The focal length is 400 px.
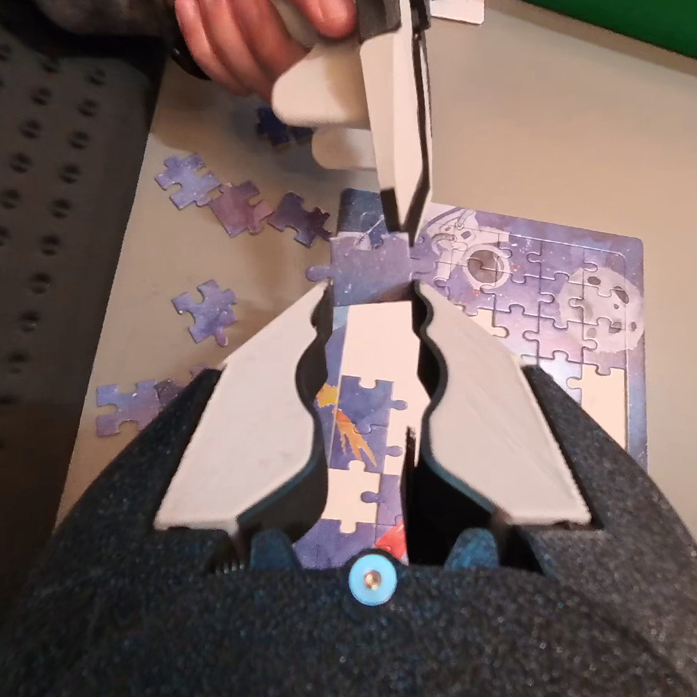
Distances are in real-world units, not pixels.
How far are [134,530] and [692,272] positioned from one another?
35.2 cm

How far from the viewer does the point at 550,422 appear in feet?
0.252

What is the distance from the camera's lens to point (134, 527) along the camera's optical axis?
66mm

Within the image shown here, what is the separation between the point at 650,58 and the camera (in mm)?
285

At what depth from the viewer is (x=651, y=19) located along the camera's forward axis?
0.887 feet

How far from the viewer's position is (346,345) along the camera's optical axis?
0.805 ft

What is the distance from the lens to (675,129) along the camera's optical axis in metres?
0.278

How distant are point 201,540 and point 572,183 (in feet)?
1.024

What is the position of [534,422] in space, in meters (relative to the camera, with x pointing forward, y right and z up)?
(0.077, 0.037, -0.014)

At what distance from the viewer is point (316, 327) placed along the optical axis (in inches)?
4.52

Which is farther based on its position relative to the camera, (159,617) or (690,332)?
(690,332)

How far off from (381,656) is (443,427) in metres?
0.040

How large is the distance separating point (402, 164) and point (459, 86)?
0.191 metres

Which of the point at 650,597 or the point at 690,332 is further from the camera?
the point at 690,332

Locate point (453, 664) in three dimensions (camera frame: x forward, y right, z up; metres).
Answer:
(0.045, 0.012, -0.035)

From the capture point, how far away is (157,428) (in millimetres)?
82

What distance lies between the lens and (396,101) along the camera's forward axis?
0.133 m

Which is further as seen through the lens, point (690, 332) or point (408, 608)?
point (690, 332)

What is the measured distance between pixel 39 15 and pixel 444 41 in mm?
257

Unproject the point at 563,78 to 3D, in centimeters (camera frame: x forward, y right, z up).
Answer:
(27.9, 16.5, 20.7)
